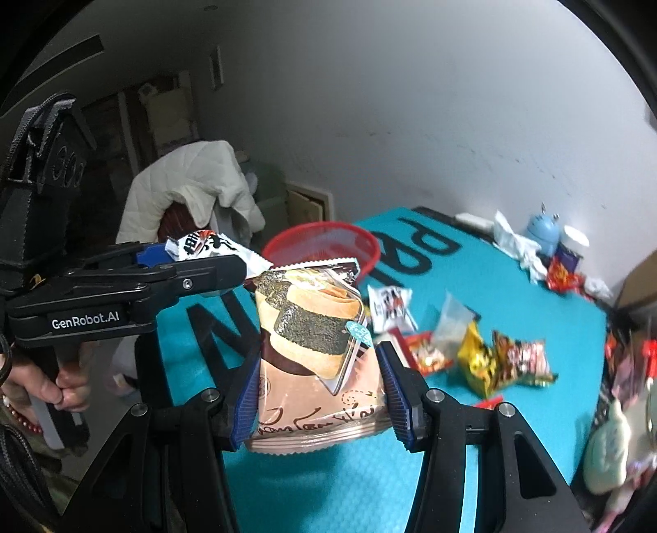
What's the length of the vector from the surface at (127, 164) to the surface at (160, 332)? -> 356.5 cm
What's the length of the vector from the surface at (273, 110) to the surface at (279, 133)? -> 13.9 cm
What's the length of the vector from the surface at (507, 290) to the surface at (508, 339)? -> 16.4 cm
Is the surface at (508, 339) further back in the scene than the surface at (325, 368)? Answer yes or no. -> Yes
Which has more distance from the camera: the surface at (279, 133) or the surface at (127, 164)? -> The surface at (127, 164)
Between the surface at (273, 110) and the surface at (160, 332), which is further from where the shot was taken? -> The surface at (273, 110)
